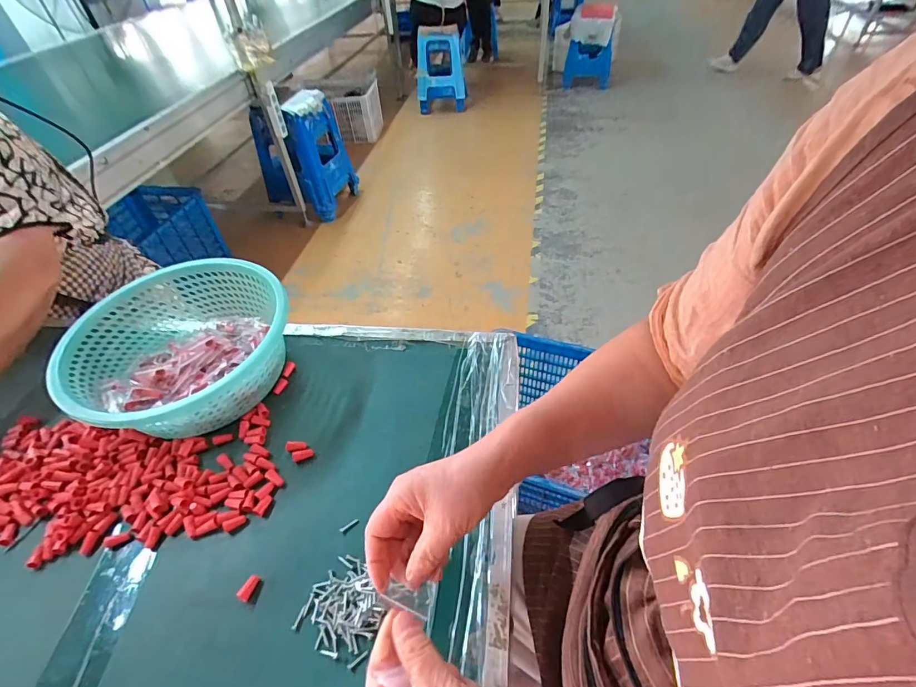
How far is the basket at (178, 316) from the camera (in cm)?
58.3
